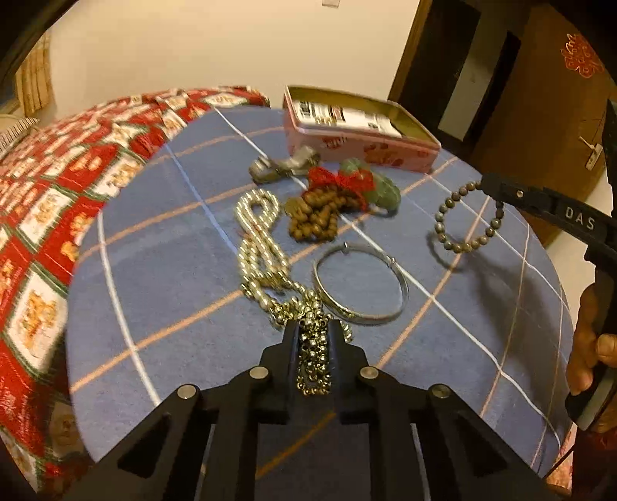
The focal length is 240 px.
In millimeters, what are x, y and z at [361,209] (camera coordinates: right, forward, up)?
(46, 209, 51)

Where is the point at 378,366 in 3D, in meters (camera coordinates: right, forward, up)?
(0.039, 0.126, -0.059)

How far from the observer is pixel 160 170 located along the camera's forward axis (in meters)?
0.189

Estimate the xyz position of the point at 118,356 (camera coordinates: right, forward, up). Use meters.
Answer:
(-0.107, 0.092, -0.050)

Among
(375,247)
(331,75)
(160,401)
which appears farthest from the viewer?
(331,75)

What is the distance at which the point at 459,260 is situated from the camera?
194mm

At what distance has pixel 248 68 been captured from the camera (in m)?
0.978

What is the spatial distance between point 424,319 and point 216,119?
0.335 metres

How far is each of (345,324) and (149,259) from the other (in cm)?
13.6

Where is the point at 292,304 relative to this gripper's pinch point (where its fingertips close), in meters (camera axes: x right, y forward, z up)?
(-0.011, 0.007, 0.012)

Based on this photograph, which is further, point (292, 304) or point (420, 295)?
point (420, 295)

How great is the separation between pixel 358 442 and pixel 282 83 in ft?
4.936

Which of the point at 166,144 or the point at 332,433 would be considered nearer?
the point at 332,433

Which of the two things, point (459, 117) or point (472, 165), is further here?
point (459, 117)

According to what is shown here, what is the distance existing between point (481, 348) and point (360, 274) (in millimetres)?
116

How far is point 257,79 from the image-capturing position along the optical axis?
3.425 ft

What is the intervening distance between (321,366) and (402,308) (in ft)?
0.238

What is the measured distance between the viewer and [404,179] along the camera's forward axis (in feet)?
0.863

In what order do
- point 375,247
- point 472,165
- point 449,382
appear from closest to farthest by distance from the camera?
point 449,382, point 375,247, point 472,165

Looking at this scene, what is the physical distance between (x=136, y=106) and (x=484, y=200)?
0.685 metres

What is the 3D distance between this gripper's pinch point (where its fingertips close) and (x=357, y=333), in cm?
3.0

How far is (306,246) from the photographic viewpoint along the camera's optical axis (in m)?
0.172

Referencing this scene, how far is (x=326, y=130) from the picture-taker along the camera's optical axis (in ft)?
0.715

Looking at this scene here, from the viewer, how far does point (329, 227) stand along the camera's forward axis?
0.179 metres

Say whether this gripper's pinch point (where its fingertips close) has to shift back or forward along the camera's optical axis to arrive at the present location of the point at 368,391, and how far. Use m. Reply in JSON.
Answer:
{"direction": "back", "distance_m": 0.060}

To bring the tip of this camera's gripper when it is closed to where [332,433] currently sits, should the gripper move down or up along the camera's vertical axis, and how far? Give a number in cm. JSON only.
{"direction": "down", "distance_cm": 5.1}

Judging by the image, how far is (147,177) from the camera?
0.180 meters
